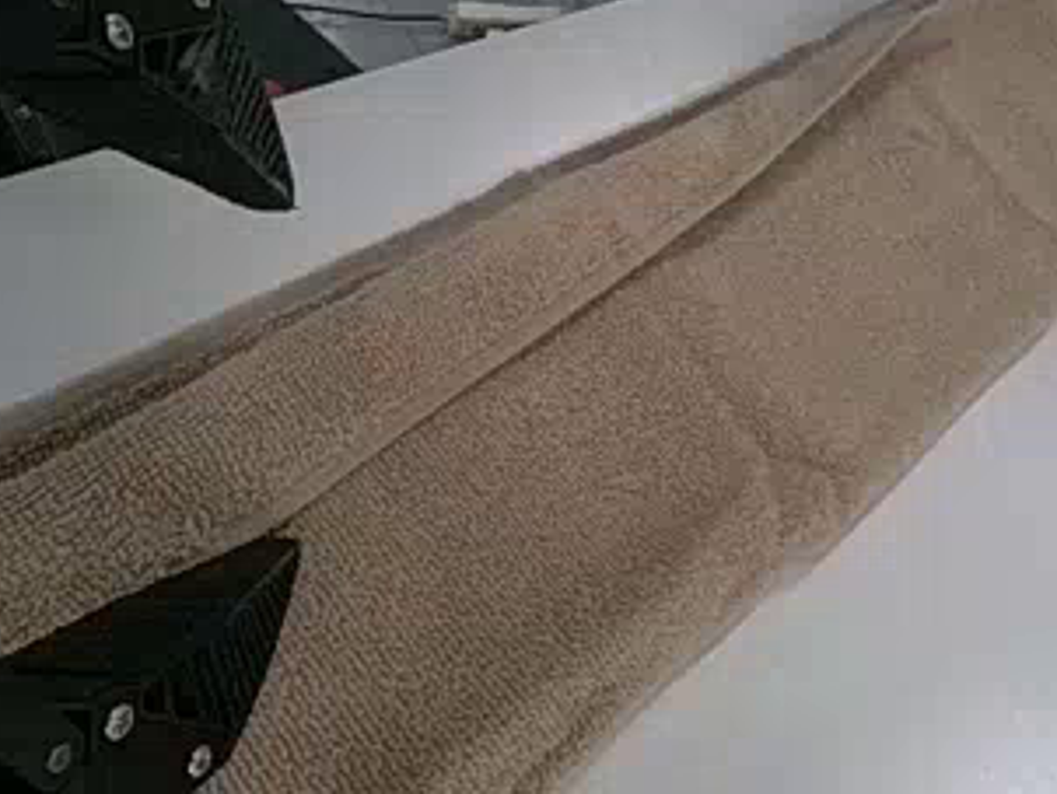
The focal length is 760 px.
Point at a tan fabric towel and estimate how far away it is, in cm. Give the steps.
Pixel: (572, 414)
Opposite edges: (514, 183), (727, 632)
Span in pixels = √((727 - 514)² + (632 - 183)²) = 497 px
Real span ≈ 15.6 cm
Depth = focal length × real span / span in pixels = 760 × 15.6 / 497 = 23.9 cm
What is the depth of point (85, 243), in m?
0.200
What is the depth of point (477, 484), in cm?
20.5
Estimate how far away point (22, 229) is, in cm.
19.6
